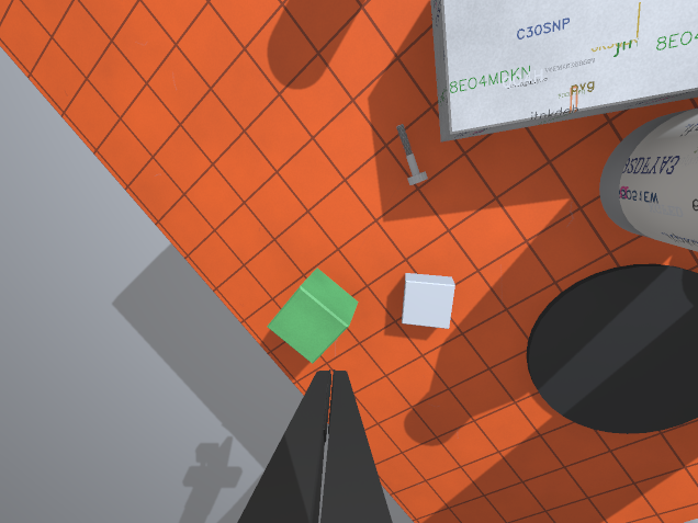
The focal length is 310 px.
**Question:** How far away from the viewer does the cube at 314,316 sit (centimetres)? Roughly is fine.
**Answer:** 16 cm

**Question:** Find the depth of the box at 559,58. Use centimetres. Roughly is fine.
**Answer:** 11 cm

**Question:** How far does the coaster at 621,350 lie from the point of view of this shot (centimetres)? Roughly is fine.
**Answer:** 17 cm

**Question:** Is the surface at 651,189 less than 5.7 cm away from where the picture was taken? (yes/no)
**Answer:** No

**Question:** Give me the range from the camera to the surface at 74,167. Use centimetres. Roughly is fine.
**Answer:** 111 cm

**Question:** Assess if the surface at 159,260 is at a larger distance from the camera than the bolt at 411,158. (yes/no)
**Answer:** Yes

